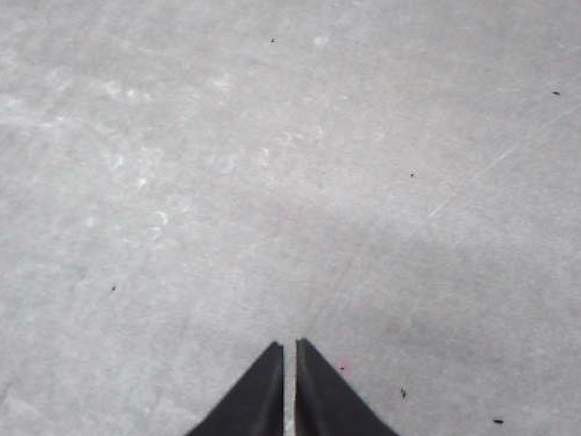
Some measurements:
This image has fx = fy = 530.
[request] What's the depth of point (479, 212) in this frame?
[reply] 35.8 centimeters
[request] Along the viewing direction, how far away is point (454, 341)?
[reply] 31.8 centimeters
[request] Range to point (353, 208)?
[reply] 36.6 centimeters
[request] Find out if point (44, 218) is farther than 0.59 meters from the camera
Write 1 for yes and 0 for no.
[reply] 0
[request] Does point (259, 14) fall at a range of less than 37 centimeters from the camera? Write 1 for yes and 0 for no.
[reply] 0
